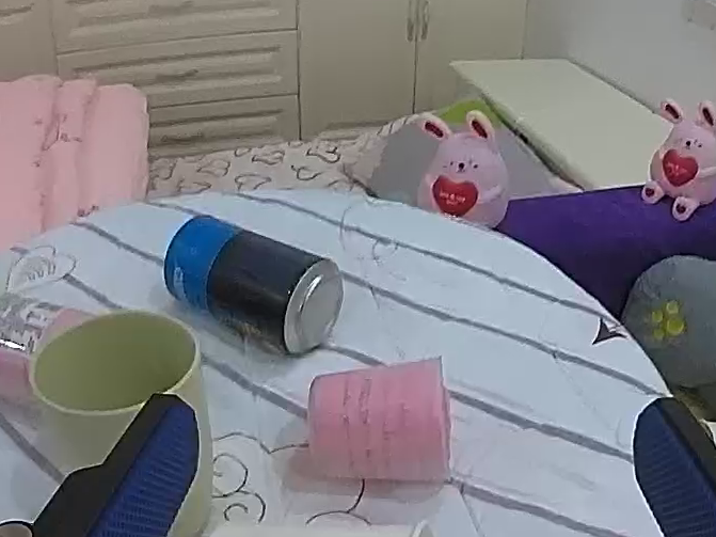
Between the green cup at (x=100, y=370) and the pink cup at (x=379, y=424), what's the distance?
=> About 139 millimetres.
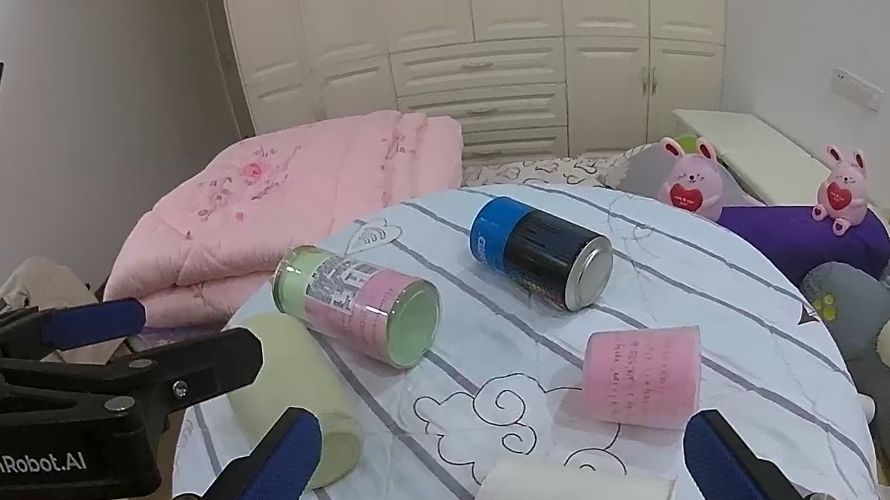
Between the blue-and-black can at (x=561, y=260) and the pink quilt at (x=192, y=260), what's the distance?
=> About 886 millimetres.
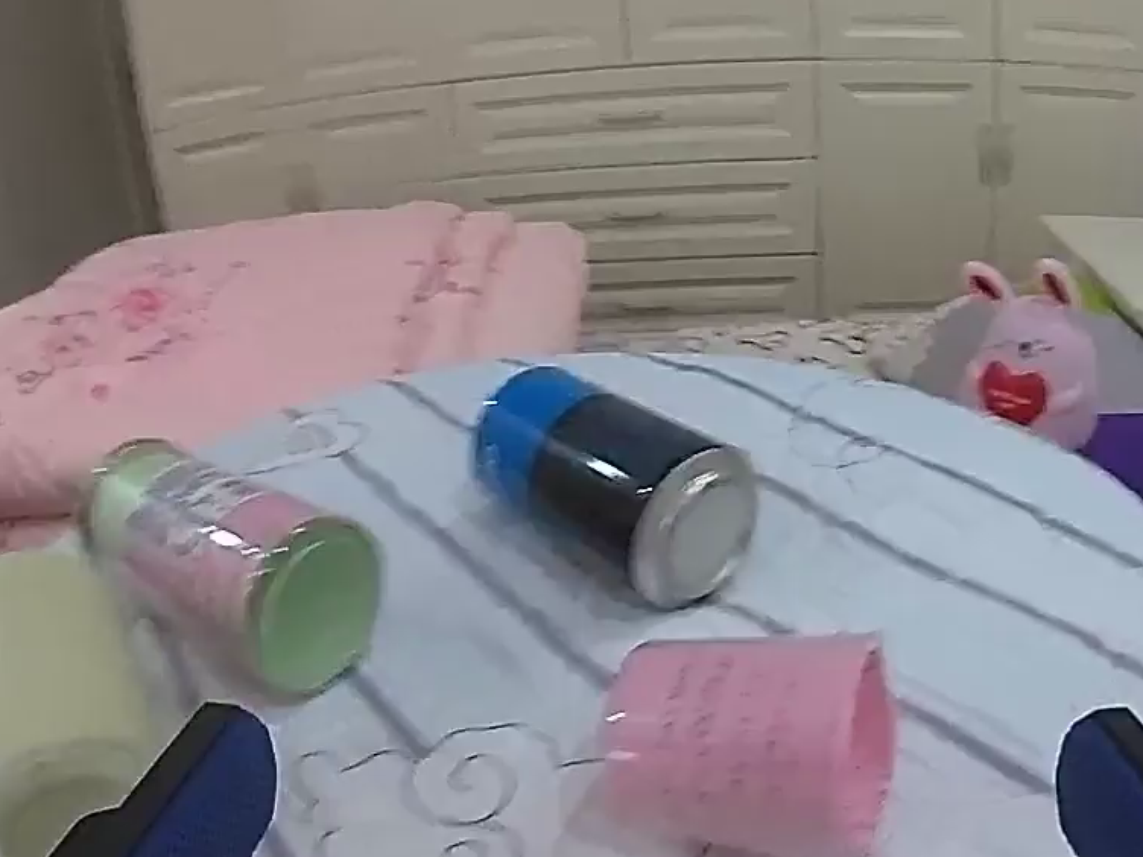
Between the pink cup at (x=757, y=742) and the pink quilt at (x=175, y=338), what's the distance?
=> About 1157 millimetres.
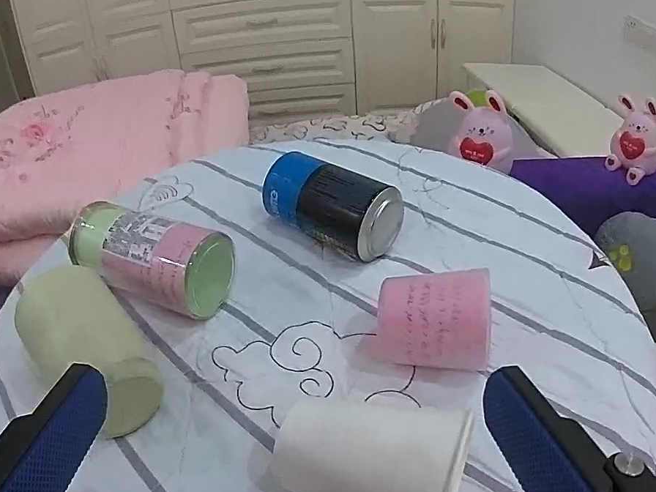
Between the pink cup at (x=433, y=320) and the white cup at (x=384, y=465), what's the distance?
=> About 101 millimetres.
